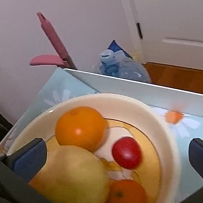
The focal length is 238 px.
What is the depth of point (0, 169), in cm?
7.6
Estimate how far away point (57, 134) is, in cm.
25.7
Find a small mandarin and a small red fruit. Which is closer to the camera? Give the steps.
Small mandarin: at (126, 193), depth ~ 19.5 cm
Small red fruit: at (126, 153), depth ~ 23.2 cm
Comparison: 19.5 < 23.2
Closer to the camera: small mandarin
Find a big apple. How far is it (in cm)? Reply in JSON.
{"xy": [73, 180], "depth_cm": 17.2}
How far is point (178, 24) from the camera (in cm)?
120.7
